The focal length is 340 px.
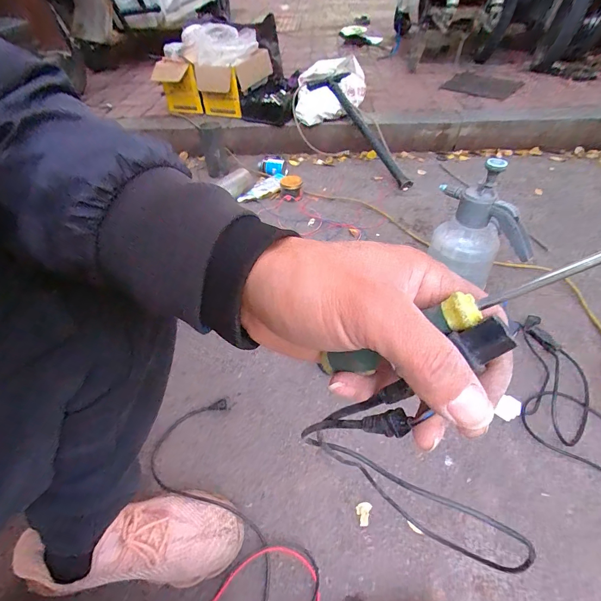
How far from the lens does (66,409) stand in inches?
10.86

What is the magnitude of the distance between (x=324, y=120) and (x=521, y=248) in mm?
1067

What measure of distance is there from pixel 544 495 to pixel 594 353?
0.360 meters

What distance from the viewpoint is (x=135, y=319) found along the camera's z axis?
0.254 m

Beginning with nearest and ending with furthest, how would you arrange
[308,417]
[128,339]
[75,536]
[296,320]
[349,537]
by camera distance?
[296,320]
[128,339]
[75,536]
[349,537]
[308,417]

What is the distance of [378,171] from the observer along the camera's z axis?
1.390m

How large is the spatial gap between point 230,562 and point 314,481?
0.166 m

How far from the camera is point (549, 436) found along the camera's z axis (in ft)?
2.004

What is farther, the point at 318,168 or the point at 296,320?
the point at 318,168

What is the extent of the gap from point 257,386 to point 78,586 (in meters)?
0.384

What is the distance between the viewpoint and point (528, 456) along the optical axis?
1.934ft

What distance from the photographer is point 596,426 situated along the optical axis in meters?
0.621

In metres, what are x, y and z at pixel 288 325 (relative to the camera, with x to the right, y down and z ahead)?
(-0.005, 0.011, 0.154)

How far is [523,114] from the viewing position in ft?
4.701

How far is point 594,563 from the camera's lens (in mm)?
486

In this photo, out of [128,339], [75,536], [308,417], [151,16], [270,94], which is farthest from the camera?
[151,16]

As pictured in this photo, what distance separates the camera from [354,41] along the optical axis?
2.057 meters

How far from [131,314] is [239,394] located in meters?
0.481

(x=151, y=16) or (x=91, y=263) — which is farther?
(x=151, y=16)

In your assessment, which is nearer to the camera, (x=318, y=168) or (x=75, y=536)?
(x=75, y=536)

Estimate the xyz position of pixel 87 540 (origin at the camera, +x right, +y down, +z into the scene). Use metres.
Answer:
(-0.246, 0.277, 0.394)

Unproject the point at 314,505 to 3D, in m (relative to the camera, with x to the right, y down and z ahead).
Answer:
(0.022, 0.328, 0.548)

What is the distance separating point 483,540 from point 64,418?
0.577 metres
